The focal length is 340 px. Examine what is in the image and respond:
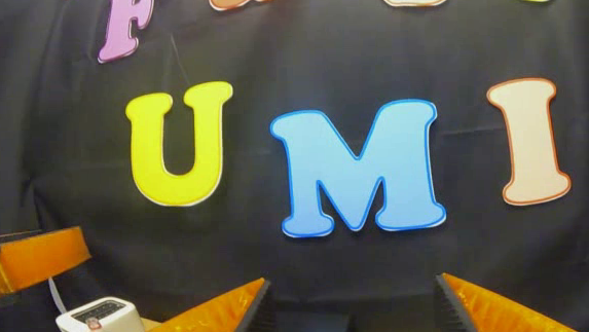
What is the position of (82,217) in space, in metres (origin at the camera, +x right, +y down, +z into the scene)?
(-0.611, 0.173, 0.791)

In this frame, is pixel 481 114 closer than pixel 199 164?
Yes

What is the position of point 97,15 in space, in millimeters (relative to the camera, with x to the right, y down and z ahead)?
(-653, -512, 806)

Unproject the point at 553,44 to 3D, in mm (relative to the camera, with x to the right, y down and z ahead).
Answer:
(562, -301, 511)

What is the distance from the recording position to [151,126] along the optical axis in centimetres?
76.3

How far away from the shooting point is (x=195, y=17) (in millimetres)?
742

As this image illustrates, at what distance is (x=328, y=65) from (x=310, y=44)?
6.9 centimetres

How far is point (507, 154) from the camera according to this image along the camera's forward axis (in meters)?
0.556

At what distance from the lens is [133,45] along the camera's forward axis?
2.581ft

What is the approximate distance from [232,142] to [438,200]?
17.70 inches

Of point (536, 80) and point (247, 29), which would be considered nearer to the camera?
point (536, 80)

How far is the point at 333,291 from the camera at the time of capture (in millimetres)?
661

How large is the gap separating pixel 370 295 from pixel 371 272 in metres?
0.063

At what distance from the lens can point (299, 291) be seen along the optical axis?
0.680 m

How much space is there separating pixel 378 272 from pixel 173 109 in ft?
2.052

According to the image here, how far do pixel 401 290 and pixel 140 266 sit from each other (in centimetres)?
65.5

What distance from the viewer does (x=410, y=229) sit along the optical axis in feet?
2.018

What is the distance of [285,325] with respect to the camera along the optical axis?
547mm

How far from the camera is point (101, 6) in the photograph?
0.815m

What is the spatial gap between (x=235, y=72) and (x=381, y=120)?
344mm
